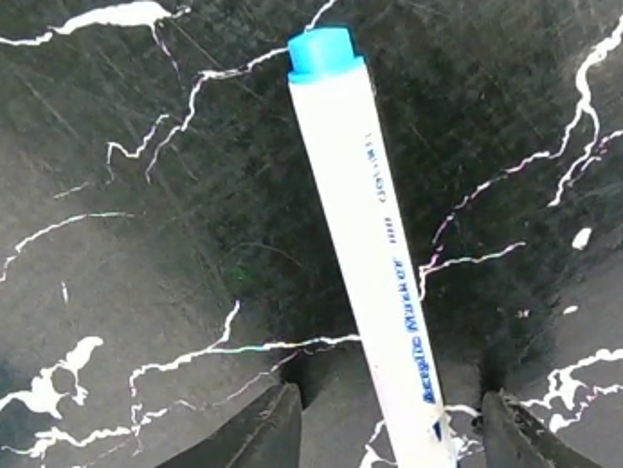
the spot at pixel <555, 441> distance to camera - 10.4 centimeters
depth reading for the spot at pixel <146, 209> - 14.0 centimeters
true distance the spot at pixel <146, 209> to the spot at pixel <555, 441> - 8.6 centimeters
the spot at pixel <213, 69> depth estimate - 12.9 centimeters
the spot at pixel <197, 404> / the spot at pixel <54, 108> distance - 6.6 centimeters
the spot at pixel <54, 108> camera depth - 13.6 centimeters
camera-to-spot at pixel <197, 404> distance - 15.6 centimeters
